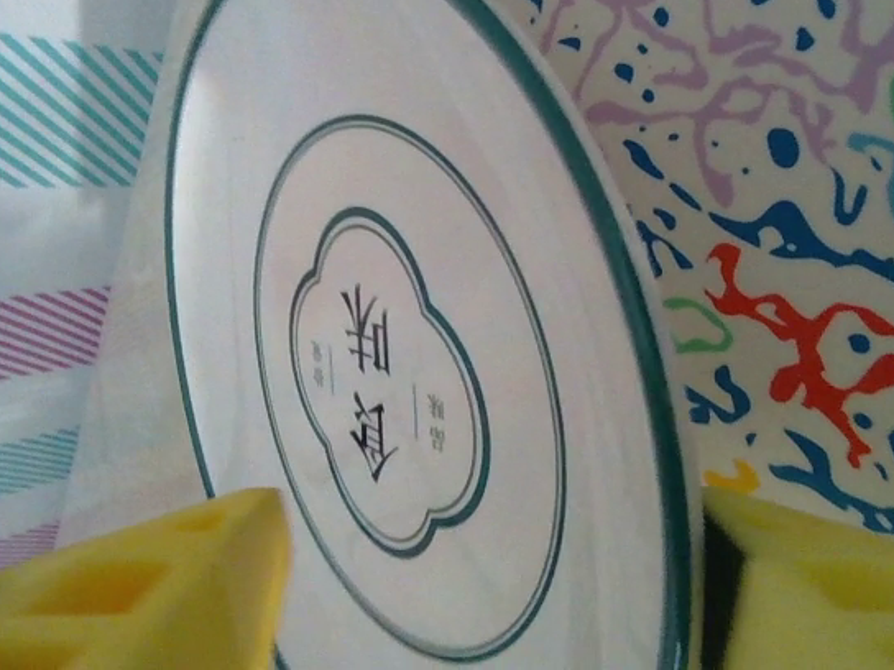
Q: Checking alignment with the patterned plate located at (x=807, y=211): does the arm go left or right?
A: right
Q: Up or down relative to the camera picture to get the arm pointing at the patterned plate located at (x=807, y=211)?
A: up
Q: Along the approach direction, how far is the patterned plate located at (x=807, y=211) past the fingertips? (Unit: centimetres) Roughly is fine.
A: 2 centimeters
Q: How much further along its pointing direction must the tool tip go to reach the level of the white plate located at (x=382, y=376)? (Unit: centimetres) Roughly is fine.
A: 7 centimeters
Q: quick check: the white plate located at (x=382, y=376) left or right of the tool tip
A: left
